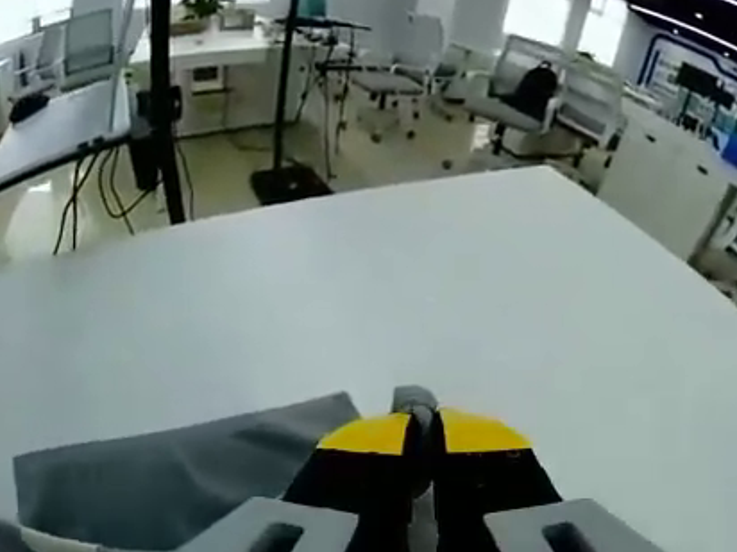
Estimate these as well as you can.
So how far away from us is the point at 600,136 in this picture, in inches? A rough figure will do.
The camera is 79 in from the point at 600,136.
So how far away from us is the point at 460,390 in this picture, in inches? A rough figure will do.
The camera is 13 in from the point at 460,390.
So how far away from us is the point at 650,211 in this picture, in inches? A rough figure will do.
The camera is 74 in from the point at 650,211.
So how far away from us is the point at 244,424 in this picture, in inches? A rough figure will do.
The camera is 11 in from the point at 244,424.
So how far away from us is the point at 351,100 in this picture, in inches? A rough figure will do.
The camera is 129 in from the point at 351,100.
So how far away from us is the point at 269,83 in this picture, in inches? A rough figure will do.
The camera is 100 in from the point at 269,83.
